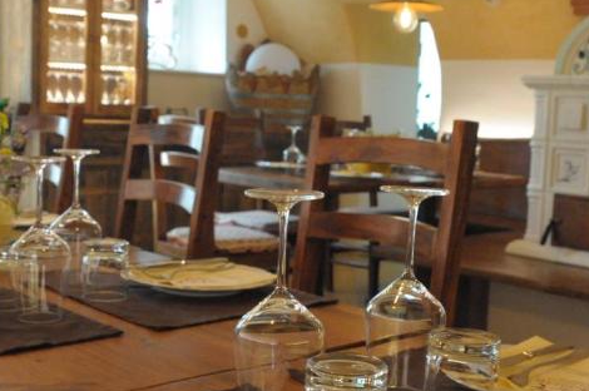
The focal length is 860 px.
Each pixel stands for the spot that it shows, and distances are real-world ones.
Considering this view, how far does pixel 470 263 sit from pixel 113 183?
3.07 meters

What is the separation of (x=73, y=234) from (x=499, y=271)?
1940 millimetres

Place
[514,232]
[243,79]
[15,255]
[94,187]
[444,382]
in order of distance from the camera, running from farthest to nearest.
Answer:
[243,79] > [94,187] > [514,232] > [15,255] > [444,382]

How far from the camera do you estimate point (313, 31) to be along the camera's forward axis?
689cm

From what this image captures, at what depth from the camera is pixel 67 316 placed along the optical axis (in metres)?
1.31

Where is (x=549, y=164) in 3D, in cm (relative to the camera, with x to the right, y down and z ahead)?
(101, -12, 342)

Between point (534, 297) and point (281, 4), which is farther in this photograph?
point (281, 4)

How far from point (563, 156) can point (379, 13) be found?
3609mm

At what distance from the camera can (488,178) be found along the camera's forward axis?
4.15m

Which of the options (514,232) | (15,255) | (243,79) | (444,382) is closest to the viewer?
(444,382)

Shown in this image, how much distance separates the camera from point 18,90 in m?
5.69

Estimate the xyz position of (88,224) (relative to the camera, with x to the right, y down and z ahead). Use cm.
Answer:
(-39, 6, 163)

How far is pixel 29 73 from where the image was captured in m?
5.58

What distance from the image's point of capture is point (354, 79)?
6845 mm

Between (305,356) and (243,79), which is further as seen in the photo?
(243,79)

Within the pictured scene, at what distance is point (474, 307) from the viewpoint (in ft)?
10.8

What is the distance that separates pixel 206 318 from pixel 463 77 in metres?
5.10

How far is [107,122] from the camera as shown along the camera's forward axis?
228 inches

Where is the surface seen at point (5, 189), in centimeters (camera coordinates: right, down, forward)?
(-63, -1, 184)

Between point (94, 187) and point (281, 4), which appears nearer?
point (94, 187)

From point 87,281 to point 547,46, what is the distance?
4.71m

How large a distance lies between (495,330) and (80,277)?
2.12 m

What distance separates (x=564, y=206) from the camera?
11.1 feet
